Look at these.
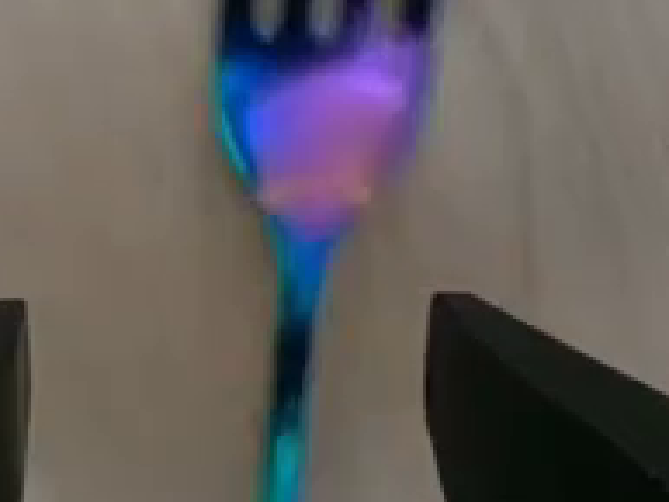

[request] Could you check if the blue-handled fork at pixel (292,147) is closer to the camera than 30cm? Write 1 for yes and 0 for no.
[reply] 1
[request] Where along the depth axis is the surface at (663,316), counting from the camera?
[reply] 13.1cm
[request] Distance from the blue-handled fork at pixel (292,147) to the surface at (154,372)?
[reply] 3.0cm
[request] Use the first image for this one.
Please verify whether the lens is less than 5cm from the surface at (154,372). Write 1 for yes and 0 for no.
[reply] 0
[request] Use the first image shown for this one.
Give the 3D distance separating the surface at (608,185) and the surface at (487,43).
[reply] 2.0cm
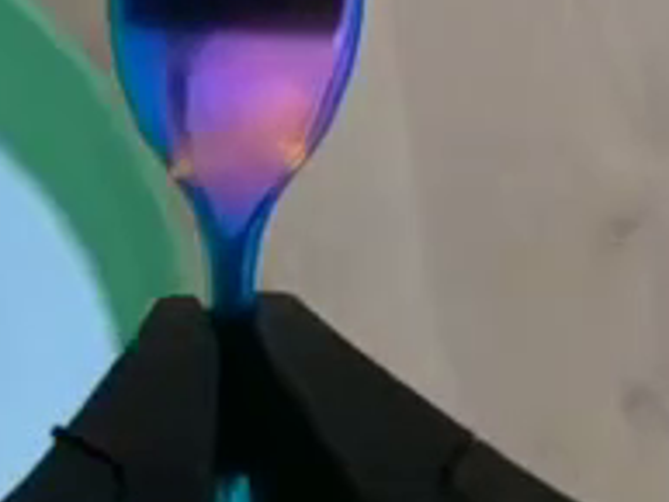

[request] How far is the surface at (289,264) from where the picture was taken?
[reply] 30.8cm
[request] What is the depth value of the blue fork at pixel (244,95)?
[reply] 10.0cm
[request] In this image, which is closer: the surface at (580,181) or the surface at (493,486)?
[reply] The surface at (493,486)
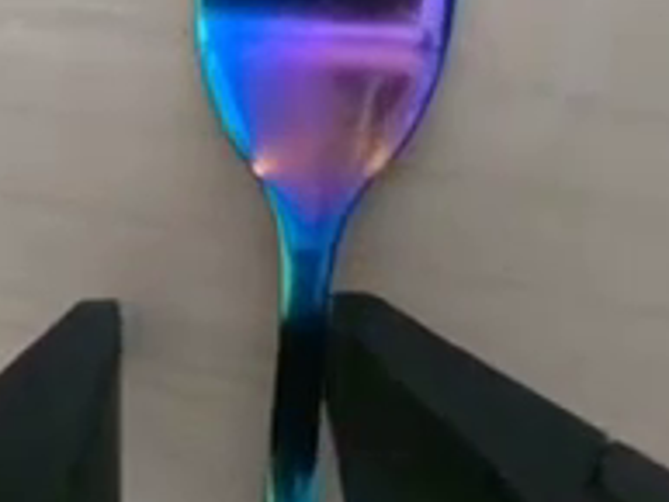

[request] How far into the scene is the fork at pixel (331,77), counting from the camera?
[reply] 10.2cm
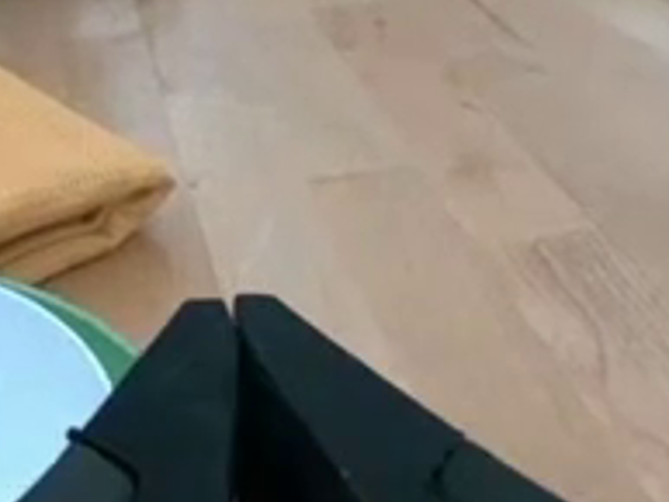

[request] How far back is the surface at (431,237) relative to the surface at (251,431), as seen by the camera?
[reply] 33.6cm
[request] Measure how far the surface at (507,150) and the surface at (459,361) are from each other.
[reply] 14.8cm
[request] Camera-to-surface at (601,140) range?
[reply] 48.8cm
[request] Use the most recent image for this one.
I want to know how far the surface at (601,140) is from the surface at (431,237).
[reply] 10.6cm
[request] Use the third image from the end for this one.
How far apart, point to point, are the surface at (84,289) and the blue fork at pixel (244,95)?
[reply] 13.8cm
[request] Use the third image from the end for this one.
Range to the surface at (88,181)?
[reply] 26.9cm
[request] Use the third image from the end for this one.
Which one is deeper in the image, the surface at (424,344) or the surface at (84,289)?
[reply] The surface at (424,344)
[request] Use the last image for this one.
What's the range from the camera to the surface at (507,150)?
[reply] 48.3cm
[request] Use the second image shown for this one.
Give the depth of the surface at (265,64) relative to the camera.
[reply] 10.0cm
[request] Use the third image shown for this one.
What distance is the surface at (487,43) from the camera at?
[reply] 11.0cm
